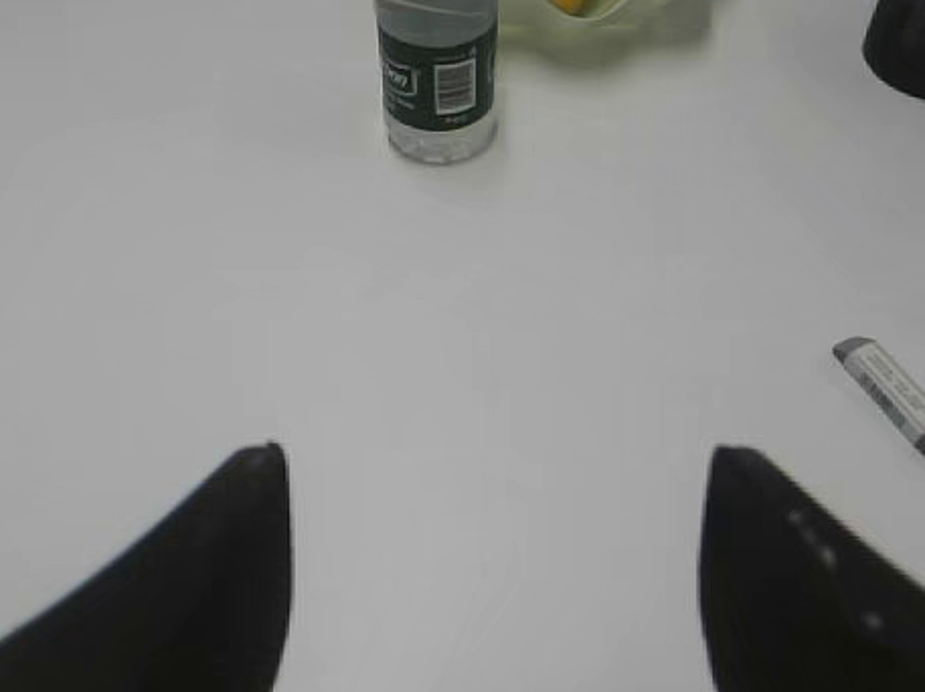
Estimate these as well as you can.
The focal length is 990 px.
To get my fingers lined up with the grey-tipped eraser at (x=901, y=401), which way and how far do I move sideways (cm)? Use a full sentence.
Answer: The sideways correction needed to align the end effector with the grey-tipped eraser at (x=901, y=401) is 17.4 centimetres to the right.
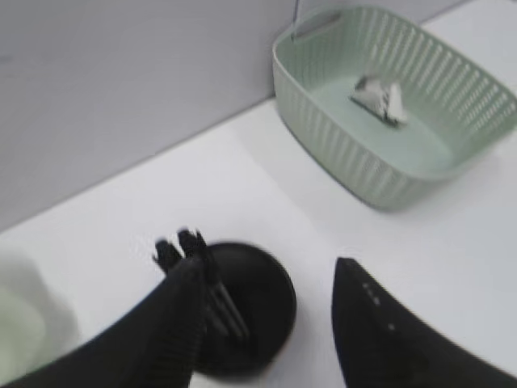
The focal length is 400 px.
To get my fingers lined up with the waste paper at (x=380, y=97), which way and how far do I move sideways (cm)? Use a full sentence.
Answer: The sideways correction needed to align the end effector with the waste paper at (x=380, y=97) is 12.8 centimetres to the right.
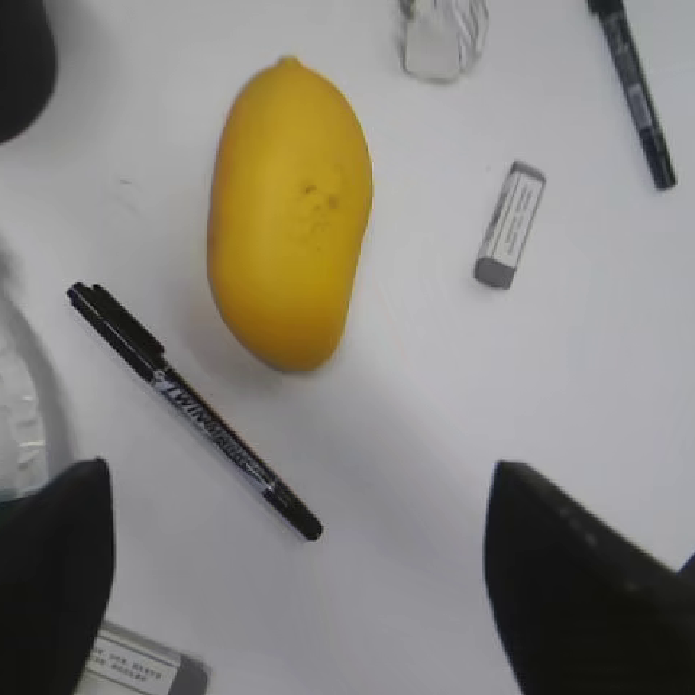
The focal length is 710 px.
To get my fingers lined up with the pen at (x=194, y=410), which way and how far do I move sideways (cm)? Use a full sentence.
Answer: The sideways correction needed to align the end effector with the pen at (x=194, y=410) is 3.8 centimetres to the left.
